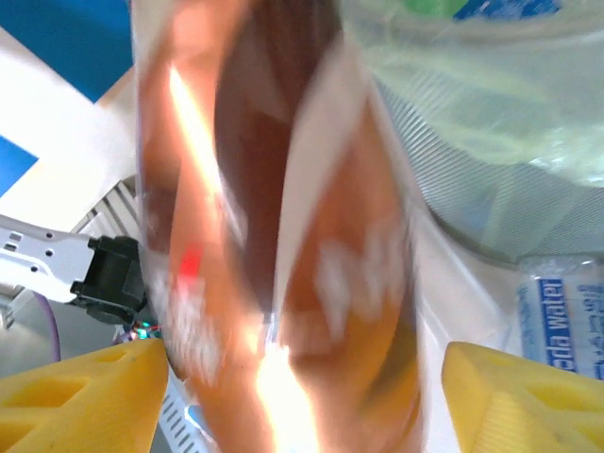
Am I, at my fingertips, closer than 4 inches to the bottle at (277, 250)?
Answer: yes
